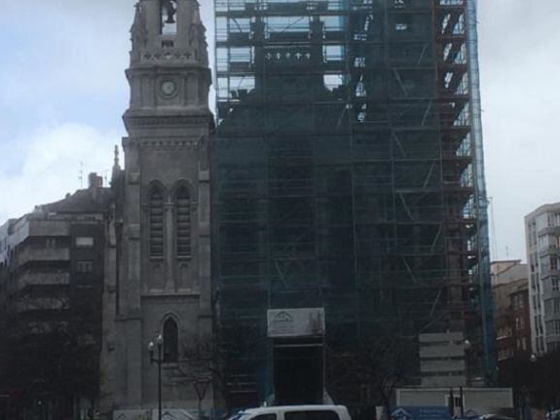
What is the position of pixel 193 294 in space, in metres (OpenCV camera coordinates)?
(-4.72, 4.60, 73.02)

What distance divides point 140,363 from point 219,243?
31.1ft

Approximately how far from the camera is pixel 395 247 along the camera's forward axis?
63.0m

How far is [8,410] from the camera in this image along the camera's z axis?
4129cm

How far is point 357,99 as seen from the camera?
6620 cm

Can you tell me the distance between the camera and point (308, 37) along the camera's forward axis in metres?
67.9

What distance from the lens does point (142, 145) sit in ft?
244

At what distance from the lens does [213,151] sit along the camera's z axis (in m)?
73.9

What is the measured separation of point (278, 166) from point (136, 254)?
11.6 metres

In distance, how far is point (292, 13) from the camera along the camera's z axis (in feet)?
224

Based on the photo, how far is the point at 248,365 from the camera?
6561 centimetres

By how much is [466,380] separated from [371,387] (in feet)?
25.2

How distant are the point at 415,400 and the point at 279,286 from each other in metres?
11.7

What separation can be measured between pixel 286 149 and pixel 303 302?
7.62 m

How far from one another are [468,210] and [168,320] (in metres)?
17.3

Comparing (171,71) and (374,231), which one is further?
(171,71)

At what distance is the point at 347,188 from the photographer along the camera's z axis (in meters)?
65.3

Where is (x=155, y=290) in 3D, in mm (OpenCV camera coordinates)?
(-6774, 4382, 72962)

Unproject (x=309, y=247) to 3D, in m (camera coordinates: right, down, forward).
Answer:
(1.43, 1.80, 65.00)
